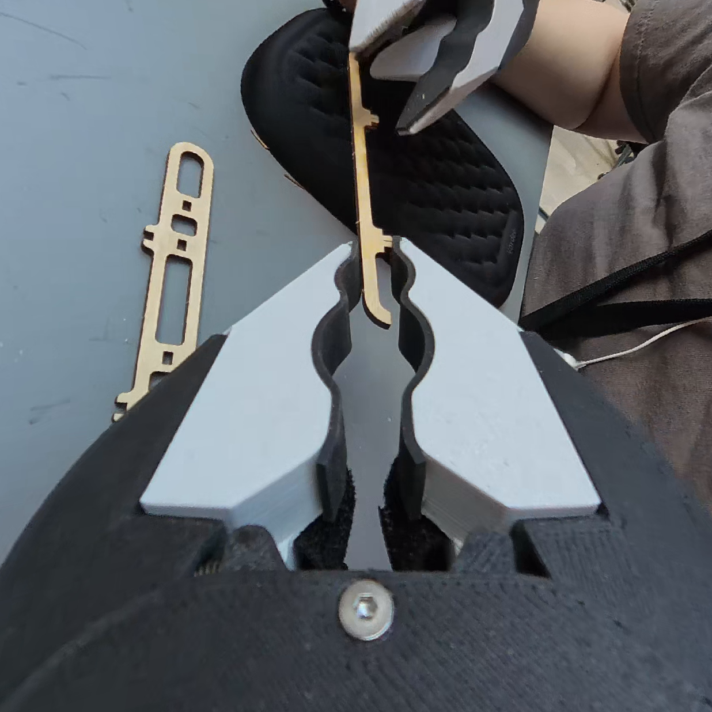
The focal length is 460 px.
**Of the two, the spot at pixel (158,517) and the slotted wooden bar near (169,272), which one is farther back?**
the slotted wooden bar near (169,272)

**Tell me the distance from the viewpoint to the wooden strip near (362,176). Give it in inches. Round it.**
6 inches

**Give me the direct distance from the wooden strip near (362,176) to the slotted wooden bar near (169,272). Give it in inches. Round it.**
3 inches

**Kindly provide the distance between the spot at pixel (531,438) and the spot at pixel (158,517). Give it in inches. Round it.**
2 inches

**Which would the camera see as farther away: the spot at pixel (529,106) or the spot at pixel (691,230)?**
the spot at pixel (529,106)

**Along the optical axis, what's the offset from the spot at pixel (143,16) to the spot at pixel (566,302)? Give it in inches. Round it.**
3 inches

**Find the real distance, not the image one, between the spot at pixel (544,293) and the spot at pixel (529,106). Give it in inches. Round it.**
8 inches

**From the camera, how far is the spot at pixel (544,293)? Give it in inches. Round it.**
11 inches

